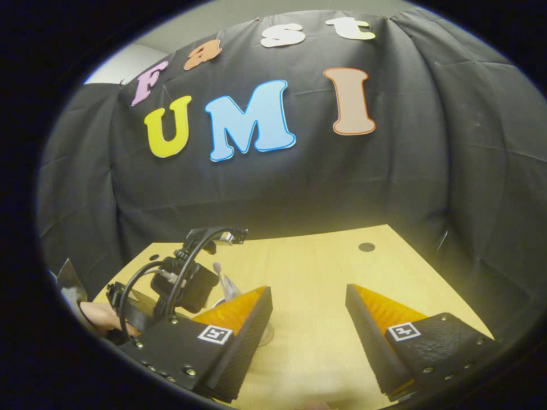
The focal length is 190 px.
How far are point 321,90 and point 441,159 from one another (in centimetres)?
50.1

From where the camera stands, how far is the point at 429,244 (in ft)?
1.72

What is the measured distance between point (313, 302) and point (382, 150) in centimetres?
56.1

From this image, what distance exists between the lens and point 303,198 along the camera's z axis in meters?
0.64

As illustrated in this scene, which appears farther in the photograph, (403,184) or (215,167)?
(215,167)

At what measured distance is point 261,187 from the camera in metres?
0.66

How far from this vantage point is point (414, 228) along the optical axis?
0.54 meters

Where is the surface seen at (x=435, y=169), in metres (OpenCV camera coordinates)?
(0.547, -0.150, 0.438)

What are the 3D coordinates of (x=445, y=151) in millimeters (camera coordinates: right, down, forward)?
(576, -224, 398)

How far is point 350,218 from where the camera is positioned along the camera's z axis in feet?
2.06

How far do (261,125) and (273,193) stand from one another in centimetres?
28.0

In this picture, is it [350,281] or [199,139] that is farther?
[199,139]

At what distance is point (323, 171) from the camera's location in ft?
1.94

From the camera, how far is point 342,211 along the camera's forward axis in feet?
2.05

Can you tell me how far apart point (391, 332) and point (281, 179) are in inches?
23.94

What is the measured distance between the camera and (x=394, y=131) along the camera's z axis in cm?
47.0

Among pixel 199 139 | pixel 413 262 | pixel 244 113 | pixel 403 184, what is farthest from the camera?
pixel 199 139

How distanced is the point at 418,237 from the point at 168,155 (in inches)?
45.13

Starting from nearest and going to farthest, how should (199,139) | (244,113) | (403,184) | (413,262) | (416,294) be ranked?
1. (416,294)
2. (413,262)
3. (403,184)
4. (244,113)
5. (199,139)

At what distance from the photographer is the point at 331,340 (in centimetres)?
22.4

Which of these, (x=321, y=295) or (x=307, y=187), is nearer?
(x=321, y=295)

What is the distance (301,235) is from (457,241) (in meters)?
0.62

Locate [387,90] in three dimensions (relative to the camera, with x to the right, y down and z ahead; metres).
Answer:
(0.361, -0.464, 0.423)
